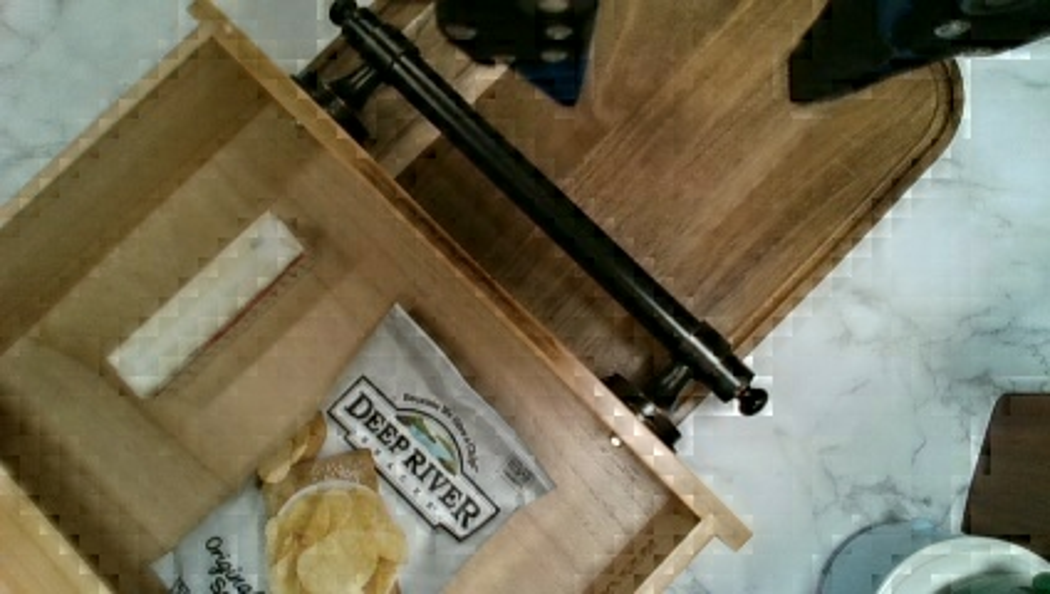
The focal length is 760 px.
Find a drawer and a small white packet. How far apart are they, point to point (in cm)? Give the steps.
Drawer: pixel (147, 199), depth ≈ 43.3 cm
Small white packet: pixel (204, 305), depth ≈ 40.1 cm
Gap in the image plane ≈ 7.5 cm
Depth gap = 43.3 - 40.1 = 3.2 cm
Total distance = sqrt(gap in the image plane^2 + depth gap^2) = sqrt(7.5^2 + 3.2^2) = 8.2 cm
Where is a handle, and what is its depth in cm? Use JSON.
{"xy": [555, 211], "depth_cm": 38.3}
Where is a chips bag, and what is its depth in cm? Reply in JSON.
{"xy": [409, 481], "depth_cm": 38.8}
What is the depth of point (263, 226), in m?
0.41
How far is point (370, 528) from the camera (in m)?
0.38
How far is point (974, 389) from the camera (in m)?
0.45
